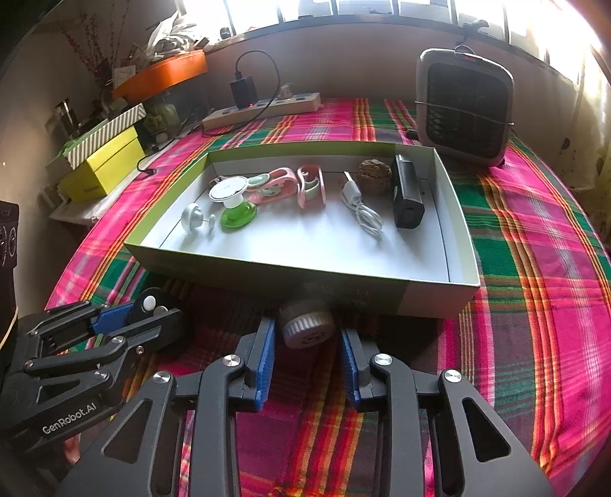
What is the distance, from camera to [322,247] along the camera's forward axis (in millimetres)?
164

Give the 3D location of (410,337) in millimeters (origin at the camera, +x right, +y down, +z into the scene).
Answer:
(59, 45, 115)

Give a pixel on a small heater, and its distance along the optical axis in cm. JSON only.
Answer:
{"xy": [466, 107], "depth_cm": 16.5}

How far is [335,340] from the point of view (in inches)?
4.83

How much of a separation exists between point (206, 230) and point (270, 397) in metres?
0.150

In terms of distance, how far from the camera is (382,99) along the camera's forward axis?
1.373ft

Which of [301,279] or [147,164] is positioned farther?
[147,164]

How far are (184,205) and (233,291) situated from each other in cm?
12.6

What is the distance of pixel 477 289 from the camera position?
8.8 cm

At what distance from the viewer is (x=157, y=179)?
30.9 cm

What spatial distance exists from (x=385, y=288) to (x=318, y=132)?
0.913ft

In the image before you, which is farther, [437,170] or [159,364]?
[437,170]

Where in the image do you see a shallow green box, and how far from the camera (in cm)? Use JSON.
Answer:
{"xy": [267, 273], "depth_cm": 11.8}

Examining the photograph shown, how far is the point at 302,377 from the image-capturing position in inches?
4.39

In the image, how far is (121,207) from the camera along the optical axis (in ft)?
0.933

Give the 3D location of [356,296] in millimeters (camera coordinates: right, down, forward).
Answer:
(27, 20, 115)

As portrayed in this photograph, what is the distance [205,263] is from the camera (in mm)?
130

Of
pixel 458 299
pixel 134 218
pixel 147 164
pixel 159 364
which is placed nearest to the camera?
pixel 458 299

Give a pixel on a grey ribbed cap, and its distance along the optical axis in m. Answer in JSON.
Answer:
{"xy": [306, 329], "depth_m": 0.102}
